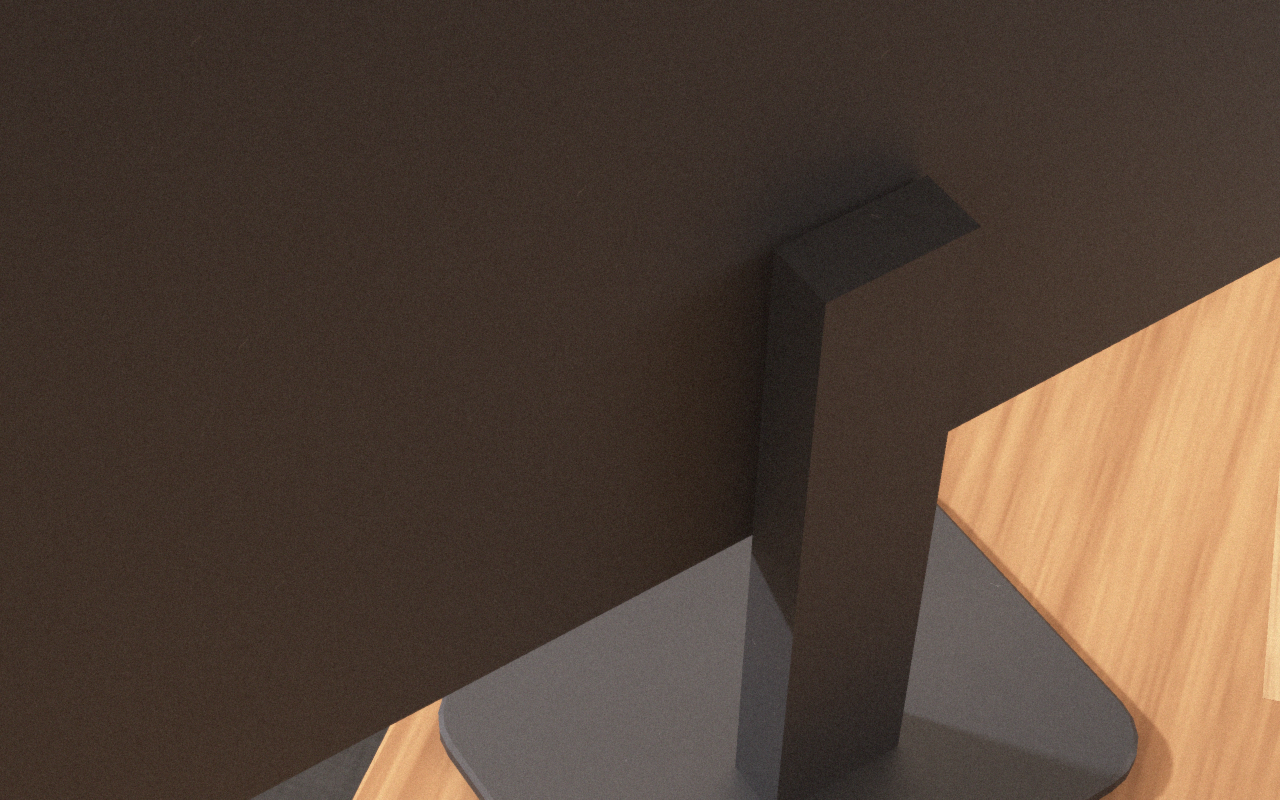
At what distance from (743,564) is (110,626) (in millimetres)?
368

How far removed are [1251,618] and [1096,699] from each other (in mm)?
81

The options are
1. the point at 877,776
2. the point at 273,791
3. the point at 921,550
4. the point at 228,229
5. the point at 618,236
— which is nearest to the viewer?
the point at 228,229

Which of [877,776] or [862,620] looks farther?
[877,776]

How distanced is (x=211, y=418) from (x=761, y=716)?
0.310 metres

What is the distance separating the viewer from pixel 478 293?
0.676 metres

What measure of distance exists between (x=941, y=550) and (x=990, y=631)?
0.136 feet

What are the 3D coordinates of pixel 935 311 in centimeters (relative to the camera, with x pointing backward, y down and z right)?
(-76.0, -2.6, 8.6)

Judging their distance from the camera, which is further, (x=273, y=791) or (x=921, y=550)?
(x=273, y=791)

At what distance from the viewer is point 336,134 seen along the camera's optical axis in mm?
606

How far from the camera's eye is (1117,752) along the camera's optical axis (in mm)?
948

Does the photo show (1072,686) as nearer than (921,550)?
No

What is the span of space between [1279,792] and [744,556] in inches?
8.55

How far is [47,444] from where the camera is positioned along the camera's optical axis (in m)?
0.619

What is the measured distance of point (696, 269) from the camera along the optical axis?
725 millimetres

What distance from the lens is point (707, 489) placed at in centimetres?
80.6

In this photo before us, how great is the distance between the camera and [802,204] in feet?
2.405

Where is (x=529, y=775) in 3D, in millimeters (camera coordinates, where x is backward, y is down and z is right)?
(-938, 136, -40)

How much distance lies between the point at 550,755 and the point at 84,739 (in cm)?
26.8

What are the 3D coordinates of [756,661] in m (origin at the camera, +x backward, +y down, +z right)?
(-0.881, 0.089, 0.039)

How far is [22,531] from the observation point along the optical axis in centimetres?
63.5

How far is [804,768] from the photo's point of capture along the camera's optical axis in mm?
916

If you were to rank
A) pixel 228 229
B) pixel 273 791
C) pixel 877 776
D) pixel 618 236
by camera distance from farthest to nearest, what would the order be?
pixel 273 791, pixel 877 776, pixel 618 236, pixel 228 229
